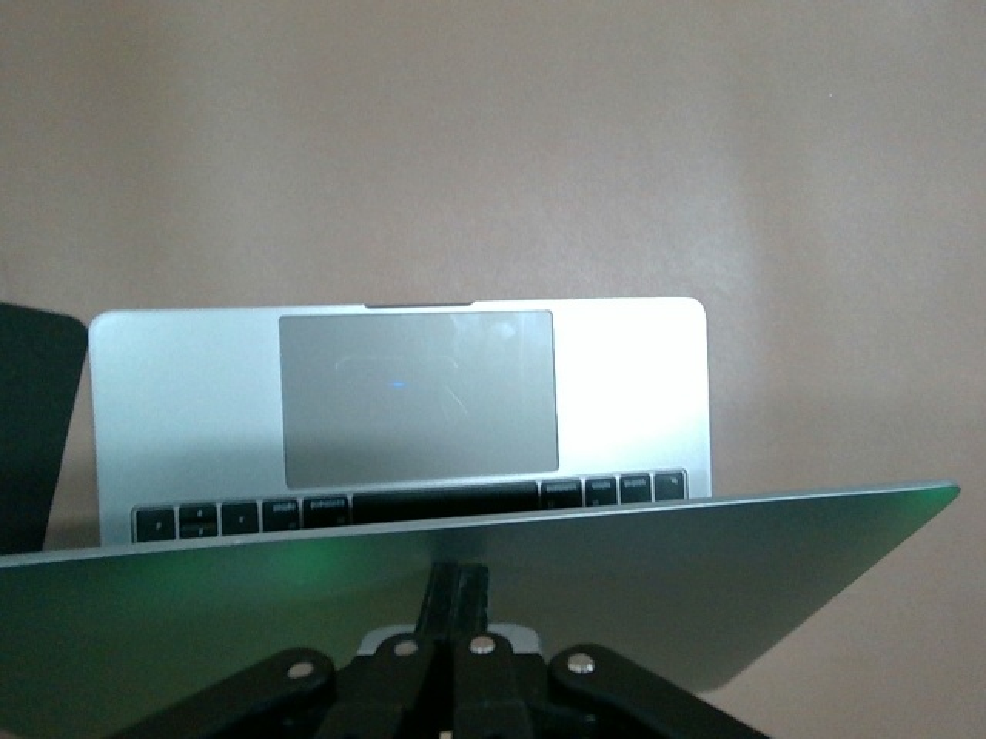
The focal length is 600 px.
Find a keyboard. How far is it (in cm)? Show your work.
Pixel: (201, 519)
Opposite edges: (133, 524), (686, 484)
Apparent size = sqrt((686 - 133)^2 + (524 - 484)^2) = 554 px
Physical size ≈ 27.4 cm
Distance = focal length * physical size / apparent size = 600 * 27.4 / 554 = 29.7 cm
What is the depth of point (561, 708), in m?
0.10
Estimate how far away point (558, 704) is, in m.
0.10
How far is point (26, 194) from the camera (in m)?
0.28
